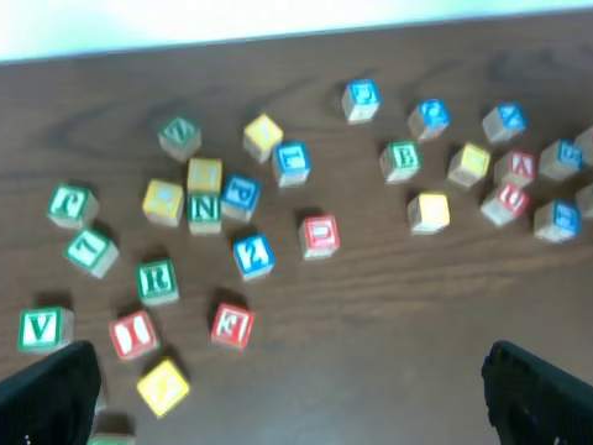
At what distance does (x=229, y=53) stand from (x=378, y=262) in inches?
11.46

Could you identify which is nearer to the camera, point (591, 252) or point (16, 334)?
point (16, 334)

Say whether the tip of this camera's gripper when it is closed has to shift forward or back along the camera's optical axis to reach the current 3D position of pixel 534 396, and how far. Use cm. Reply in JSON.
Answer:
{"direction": "back", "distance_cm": 2.0}

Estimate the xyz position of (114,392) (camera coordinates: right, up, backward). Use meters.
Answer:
(-0.152, -0.142, -0.329)

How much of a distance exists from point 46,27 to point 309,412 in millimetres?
448

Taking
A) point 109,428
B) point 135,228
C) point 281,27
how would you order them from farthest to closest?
point 281,27
point 135,228
point 109,428

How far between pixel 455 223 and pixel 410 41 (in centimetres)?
24.9

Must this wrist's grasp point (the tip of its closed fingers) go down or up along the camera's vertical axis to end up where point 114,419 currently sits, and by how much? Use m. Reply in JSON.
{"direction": "down", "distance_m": 0.128}

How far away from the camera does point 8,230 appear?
0.356m

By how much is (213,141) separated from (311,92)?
0.433 ft

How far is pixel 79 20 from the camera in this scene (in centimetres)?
39.6

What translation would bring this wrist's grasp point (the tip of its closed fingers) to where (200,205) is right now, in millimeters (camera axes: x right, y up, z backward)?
(-84, 49, -269)

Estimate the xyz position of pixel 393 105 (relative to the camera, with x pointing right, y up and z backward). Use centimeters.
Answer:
(11.5, 13.9, -48.0)

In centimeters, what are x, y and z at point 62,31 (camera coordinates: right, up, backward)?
(-24.0, 19.5, -40.2)

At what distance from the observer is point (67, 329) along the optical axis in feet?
1.064

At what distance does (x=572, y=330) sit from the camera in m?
0.424

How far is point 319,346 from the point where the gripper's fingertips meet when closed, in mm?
290

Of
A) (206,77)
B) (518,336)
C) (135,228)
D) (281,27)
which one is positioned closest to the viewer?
(135,228)

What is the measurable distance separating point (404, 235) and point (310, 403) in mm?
192

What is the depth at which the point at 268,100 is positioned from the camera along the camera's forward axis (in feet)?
1.480

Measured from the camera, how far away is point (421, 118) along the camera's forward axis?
1.461 ft

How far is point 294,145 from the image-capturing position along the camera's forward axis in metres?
0.402

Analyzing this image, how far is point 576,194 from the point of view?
0.483 m

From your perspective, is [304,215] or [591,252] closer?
[304,215]

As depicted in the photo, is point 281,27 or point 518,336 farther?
point 281,27

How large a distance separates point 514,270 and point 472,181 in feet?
0.347

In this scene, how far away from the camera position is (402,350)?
385mm
